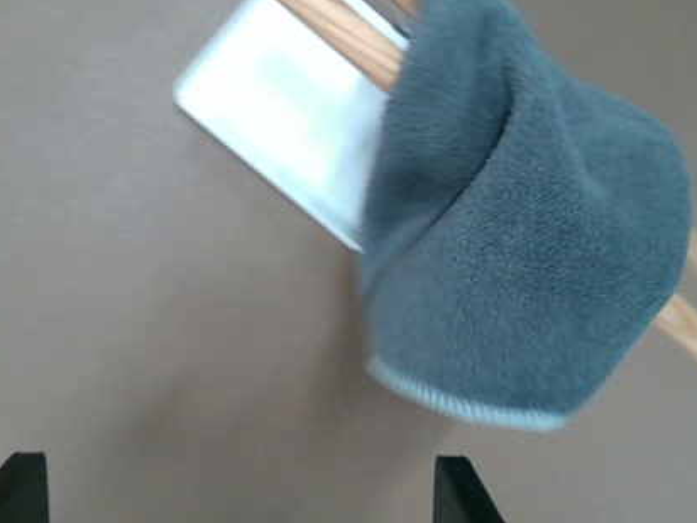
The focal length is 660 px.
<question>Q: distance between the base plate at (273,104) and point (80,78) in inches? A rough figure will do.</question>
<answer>Roughly 4 in.</answer>
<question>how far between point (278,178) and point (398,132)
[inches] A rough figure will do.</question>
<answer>Straight line: 5 in.</answer>
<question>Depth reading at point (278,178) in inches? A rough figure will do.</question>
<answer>It's about 13 in away.</answer>
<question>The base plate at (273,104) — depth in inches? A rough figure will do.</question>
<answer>Roughly 13 in.</answer>
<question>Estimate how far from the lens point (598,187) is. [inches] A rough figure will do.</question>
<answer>About 8 in from the camera.</answer>
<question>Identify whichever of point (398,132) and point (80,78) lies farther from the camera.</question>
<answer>Point (80,78) is further.</answer>
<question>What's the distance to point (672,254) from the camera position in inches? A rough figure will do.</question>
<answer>Looks like 8 in.</answer>
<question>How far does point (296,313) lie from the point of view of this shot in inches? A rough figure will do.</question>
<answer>Roughly 14 in from the viewpoint.</answer>
